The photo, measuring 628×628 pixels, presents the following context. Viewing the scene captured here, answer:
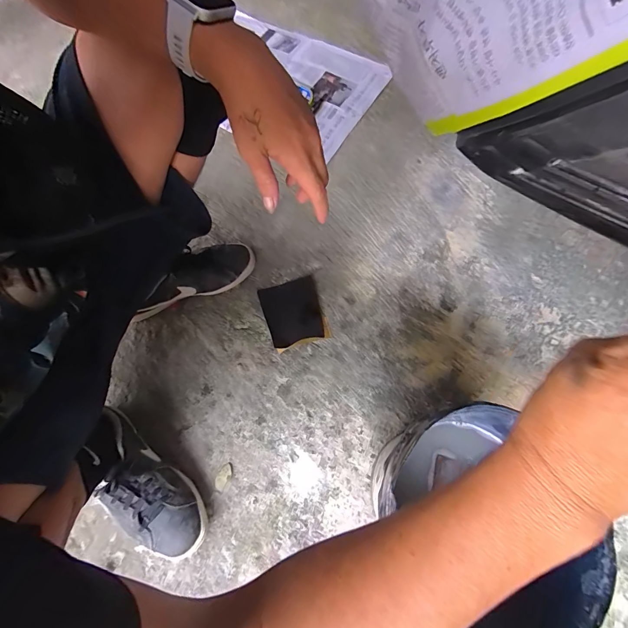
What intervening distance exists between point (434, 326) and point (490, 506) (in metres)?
0.49

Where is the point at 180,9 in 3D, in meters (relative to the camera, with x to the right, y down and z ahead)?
(-0.106, -0.242, 0.265)

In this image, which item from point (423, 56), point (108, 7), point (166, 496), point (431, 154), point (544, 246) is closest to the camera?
point (423, 56)

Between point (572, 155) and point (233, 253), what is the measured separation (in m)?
0.58

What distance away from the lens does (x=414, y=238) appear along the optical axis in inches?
27.76

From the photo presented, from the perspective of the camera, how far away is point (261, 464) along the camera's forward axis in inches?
22.44

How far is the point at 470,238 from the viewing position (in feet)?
2.33

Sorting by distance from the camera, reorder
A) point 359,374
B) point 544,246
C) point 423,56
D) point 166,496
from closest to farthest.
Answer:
point 423,56 → point 166,496 → point 359,374 → point 544,246

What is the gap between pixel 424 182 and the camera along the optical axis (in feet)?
2.48

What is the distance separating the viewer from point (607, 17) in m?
0.13

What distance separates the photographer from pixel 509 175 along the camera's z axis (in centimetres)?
22.6

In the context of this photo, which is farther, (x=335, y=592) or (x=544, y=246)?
(x=544, y=246)

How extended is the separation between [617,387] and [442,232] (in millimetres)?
613

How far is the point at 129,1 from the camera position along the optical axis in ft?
0.92

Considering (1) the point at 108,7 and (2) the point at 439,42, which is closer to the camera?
(2) the point at 439,42

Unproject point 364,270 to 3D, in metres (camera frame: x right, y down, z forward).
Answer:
(0.104, -0.090, 0.689)

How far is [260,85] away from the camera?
0.29 m

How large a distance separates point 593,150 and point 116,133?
16.78 inches

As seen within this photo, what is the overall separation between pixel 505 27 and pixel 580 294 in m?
0.66

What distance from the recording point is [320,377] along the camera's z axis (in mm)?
618

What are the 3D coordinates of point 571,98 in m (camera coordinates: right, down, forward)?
(0.128, -0.107, 0.165)

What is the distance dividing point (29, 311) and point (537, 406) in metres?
0.41

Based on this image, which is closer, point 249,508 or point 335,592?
point 335,592
